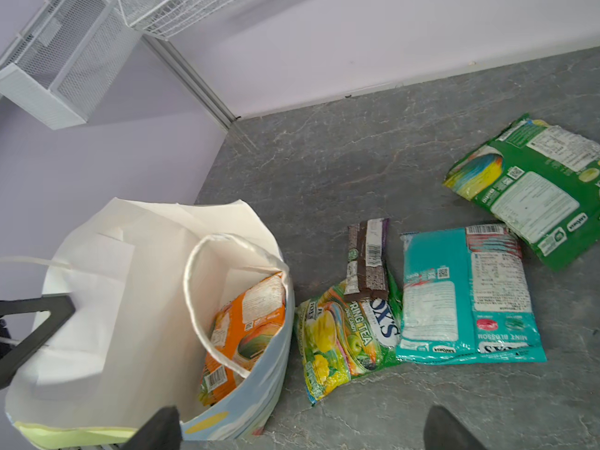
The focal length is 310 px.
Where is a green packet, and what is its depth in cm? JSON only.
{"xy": [549, 181], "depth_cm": 33.2}
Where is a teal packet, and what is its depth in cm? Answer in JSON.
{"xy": [468, 320], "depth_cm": 31.6}
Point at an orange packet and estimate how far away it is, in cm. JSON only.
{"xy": [248, 322], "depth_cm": 39.6}
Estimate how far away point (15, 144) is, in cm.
53.9
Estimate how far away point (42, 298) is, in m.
0.257
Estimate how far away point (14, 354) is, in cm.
24.2
